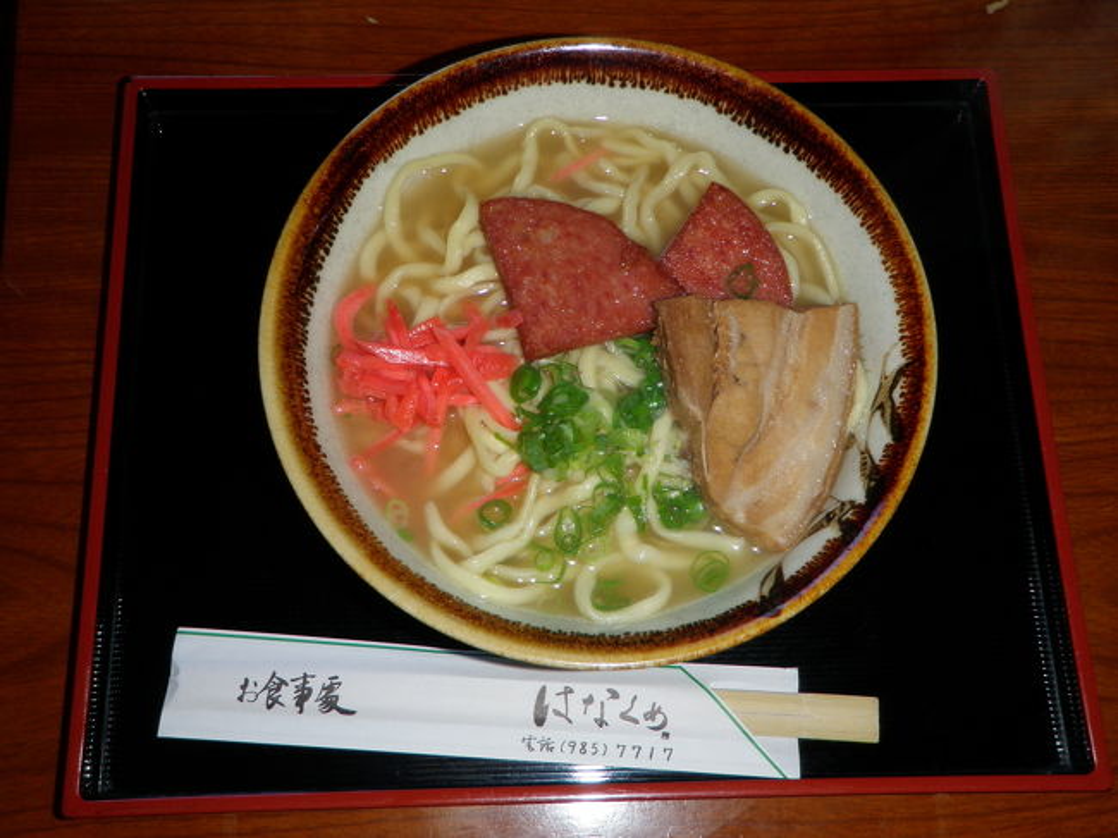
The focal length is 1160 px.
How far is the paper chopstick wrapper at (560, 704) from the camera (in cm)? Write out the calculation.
Edge pixels: (165, 682), (879, 730)
Real span: about 22.1 cm
Apparent span = sqrt((879 - 165)^2 + (730 - 682)^2) = 716 px
Distance from the camera = focal length * real span / apparent span = 1160 * 22.1 / 716 = 35.8 cm
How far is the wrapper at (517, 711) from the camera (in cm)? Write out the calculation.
Edge pixels: (166, 699), (800, 743)
Real span: about 19.6 cm
Apparent span = sqrt((800 - 166)^2 + (743 - 699)^2) = 636 px
Distance from the camera = focal length * real span / apparent span = 1160 * 19.6 / 636 = 35.7 cm
